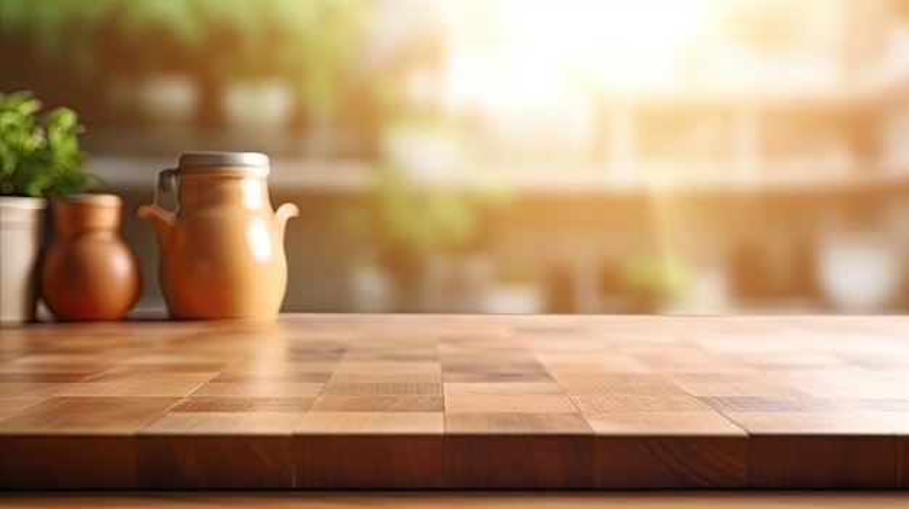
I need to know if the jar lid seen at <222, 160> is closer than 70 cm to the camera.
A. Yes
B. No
B
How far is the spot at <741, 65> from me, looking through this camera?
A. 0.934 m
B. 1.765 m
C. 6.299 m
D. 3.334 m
B
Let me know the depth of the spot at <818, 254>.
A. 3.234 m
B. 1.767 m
B
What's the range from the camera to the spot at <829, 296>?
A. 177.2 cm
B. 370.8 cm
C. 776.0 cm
A
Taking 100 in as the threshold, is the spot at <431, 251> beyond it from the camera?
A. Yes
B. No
B
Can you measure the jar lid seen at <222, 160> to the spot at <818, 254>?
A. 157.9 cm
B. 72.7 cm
B
